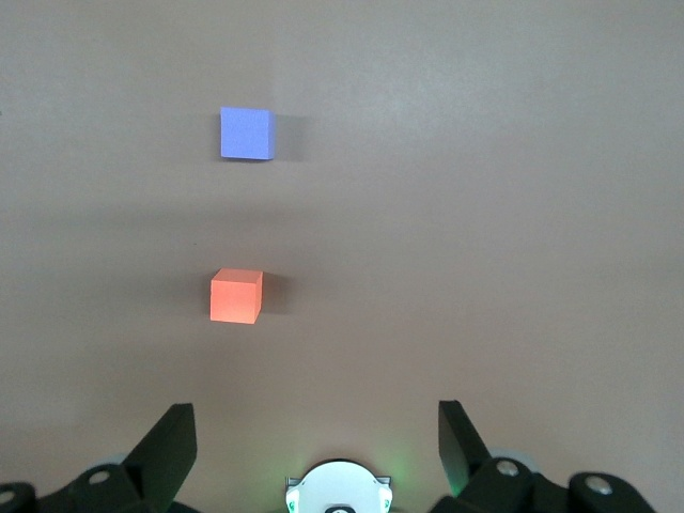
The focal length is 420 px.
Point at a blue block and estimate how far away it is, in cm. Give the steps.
Location: (248, 128)
Edges: (221, 133), (274, 133)
Span in pixels = 274 - 221 = 53 px
Physical span ≈ 6.4 cm
Depth = focal length · physical span / span in pixels = 420 · 6.4 / 53 = 50.7 cm
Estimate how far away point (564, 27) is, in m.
0.55
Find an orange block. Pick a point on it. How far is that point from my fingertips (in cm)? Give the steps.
Where the fingertips would meet: pixel (317, 408), depth ≈ 16.4 cm
Orange block: pixel (236, 288), depth ≈ 56.9 cm
Ahead = object depth - fingertip depth = 56.9 - 16.4 = 40.5 cm
Right of the fingertips ≈ -13.8 cm
Down from the fingertips ≈ -1.9 cm
Total distance = √(ahead² + right² + down²) = √(40.5² + (-13.8)² + (-1.9)²) = 42.8 cm
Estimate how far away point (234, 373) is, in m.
0.67
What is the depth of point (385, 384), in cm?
68.5
